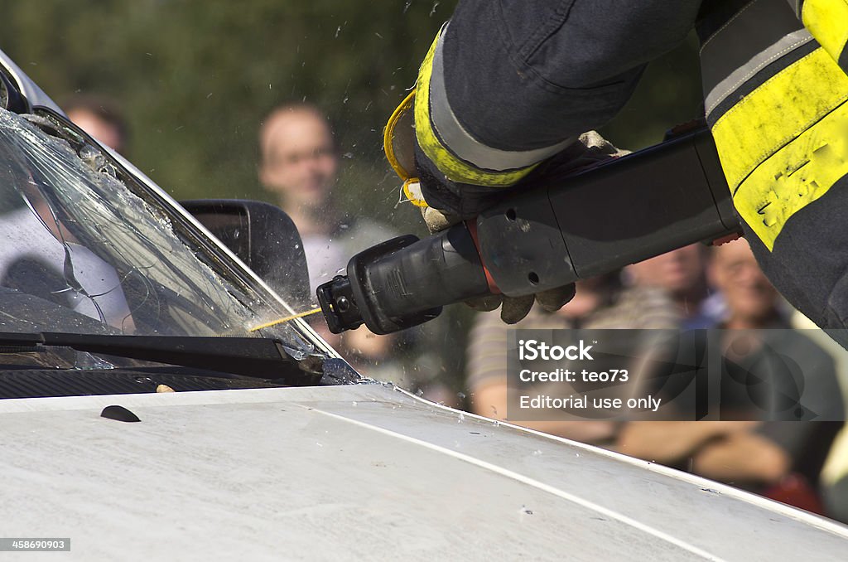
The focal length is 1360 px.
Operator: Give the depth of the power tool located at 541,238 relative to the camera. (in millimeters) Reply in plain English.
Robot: The power tool located at 541,238 has a depth from the camera of 1447 millimeters.
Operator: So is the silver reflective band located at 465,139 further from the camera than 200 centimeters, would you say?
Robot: No
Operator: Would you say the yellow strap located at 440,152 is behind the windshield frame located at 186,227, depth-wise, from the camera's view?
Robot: No
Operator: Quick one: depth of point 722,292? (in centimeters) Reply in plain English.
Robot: The range from the camera to point 722,292 is 239.4 centimeters.
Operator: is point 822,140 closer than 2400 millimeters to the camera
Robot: Yes
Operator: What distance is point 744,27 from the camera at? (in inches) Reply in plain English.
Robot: Measured from the camera, point 744,27 is 45.9 inches away.
